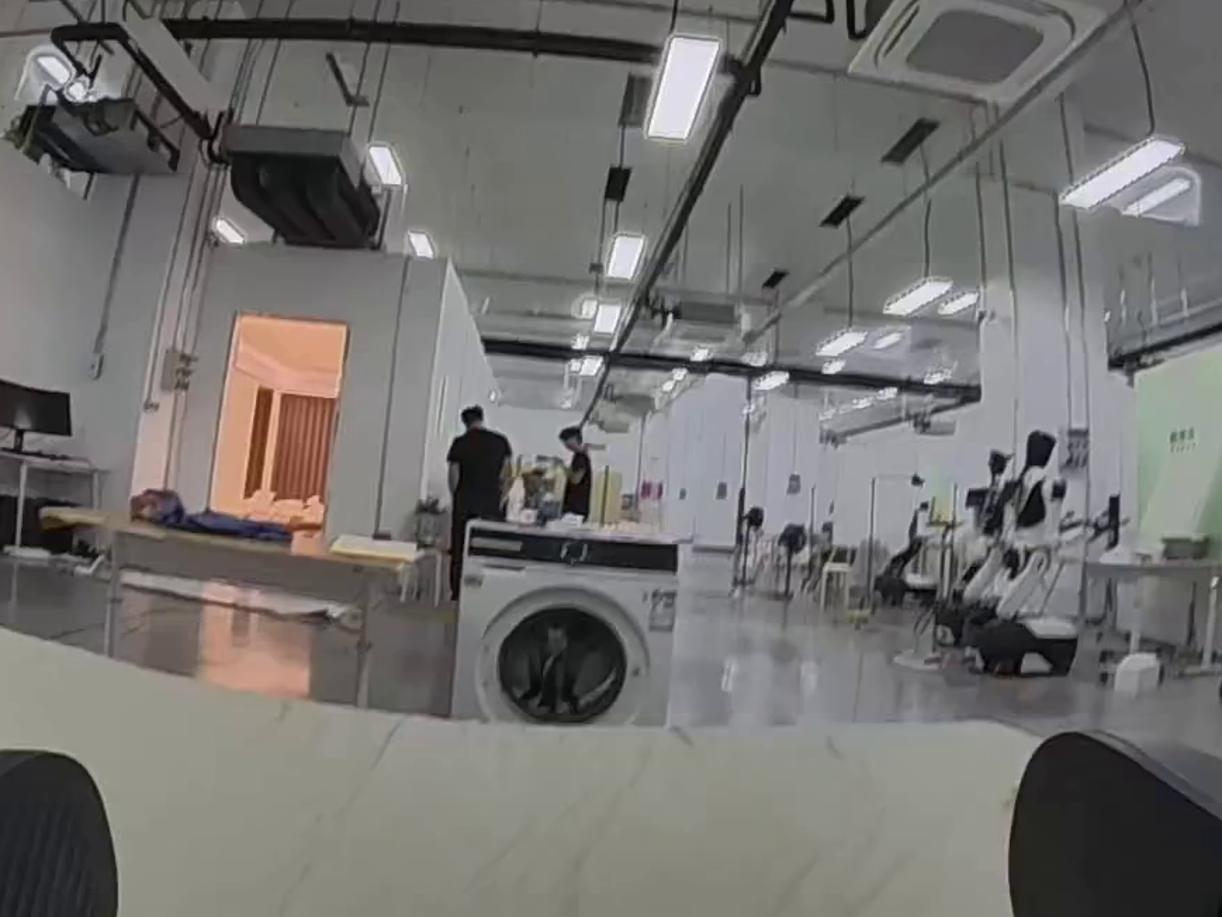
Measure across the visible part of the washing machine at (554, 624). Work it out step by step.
Actual size: about 58.5 cm
Edges: (459, 618), (672, 633)
Size in the image = sqrt((672 - 459)^2 + (633 - 618)^2) = 214 px
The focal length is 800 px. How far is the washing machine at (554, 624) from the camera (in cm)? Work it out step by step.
Distance from the camera = focal length * actual size / size in the image = 800 * 58.5 / 214 = 218.7 cm
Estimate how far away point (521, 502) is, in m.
6.88
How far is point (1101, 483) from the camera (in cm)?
636.3
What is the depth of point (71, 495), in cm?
583.0
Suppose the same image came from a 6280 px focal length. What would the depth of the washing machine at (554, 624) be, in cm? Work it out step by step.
Distance from the camera = focal length * actual size / size in the image = 6280 * 58.5 / 214 = 1716.7 cm
